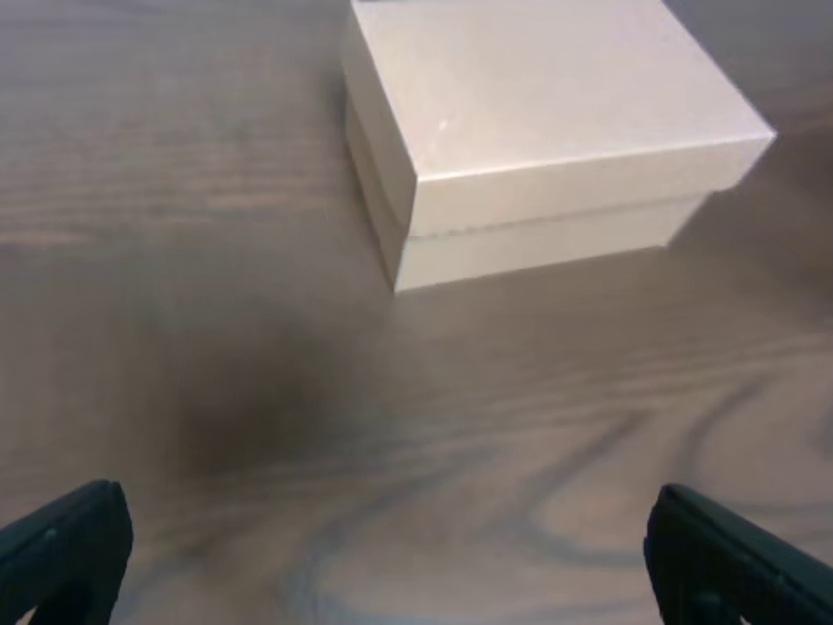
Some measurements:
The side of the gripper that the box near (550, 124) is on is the right.
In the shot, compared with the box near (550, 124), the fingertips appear lower.
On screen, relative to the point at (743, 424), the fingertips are lower.
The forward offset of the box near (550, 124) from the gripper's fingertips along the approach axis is 8 in.
